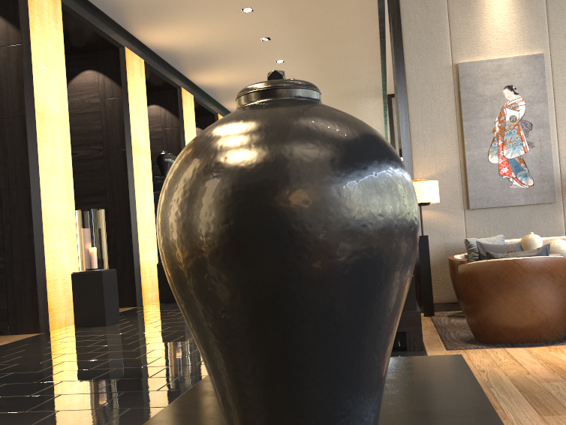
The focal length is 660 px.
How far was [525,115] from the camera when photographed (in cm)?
673

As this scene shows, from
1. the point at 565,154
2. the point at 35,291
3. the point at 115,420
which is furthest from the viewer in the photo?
the point at 35,291

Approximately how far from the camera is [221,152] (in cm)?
69

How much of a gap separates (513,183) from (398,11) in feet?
7.02

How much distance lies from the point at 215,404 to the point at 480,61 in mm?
6290

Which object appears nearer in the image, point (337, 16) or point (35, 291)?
point (35, 291)

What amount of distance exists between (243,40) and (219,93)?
3.83m

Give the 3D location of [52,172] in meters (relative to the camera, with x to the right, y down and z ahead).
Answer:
(-2.79, -0.48, 8.03)

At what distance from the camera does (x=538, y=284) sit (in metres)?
4.41

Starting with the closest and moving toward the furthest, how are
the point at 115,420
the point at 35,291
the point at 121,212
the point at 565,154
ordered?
the point at 115,420 < the point at 565,154 < the point at 35,291 < the point at 121,212

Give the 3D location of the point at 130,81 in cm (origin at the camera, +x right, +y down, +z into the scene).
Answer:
(-248, -213, 1084)

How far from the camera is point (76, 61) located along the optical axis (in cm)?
1075

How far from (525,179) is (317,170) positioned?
6.51 meters

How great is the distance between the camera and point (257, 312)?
67cm

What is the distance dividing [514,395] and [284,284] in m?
2.89

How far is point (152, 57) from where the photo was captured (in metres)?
12.0

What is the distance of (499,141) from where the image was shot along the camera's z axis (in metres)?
6.76

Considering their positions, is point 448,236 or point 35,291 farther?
point 35,291

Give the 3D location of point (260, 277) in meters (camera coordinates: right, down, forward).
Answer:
(-0.02, 0.06, 0.66)

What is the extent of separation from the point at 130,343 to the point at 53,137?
329 centimetres

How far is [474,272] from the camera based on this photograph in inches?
181

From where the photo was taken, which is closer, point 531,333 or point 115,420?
point 115,420

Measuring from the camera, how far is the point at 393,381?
1300mm
